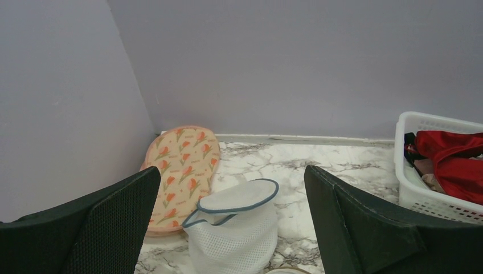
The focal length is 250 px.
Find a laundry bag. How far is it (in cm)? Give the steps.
Location: (230, 226)
Edges: (183, 226), (277, 226)
Size in the image = 277 - 183 = 94 px
True size: about 16.8 cm
Depth = focal length * true size / size in the image = 250 * 16.8 / 94 = 44.7 cm
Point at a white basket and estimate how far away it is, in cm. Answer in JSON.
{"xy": [420, 199], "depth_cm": 44.8}
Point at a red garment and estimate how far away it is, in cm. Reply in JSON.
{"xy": [448, 148], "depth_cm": 46.9}
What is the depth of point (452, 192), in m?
0.423
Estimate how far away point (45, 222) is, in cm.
6.6
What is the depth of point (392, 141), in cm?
67.0
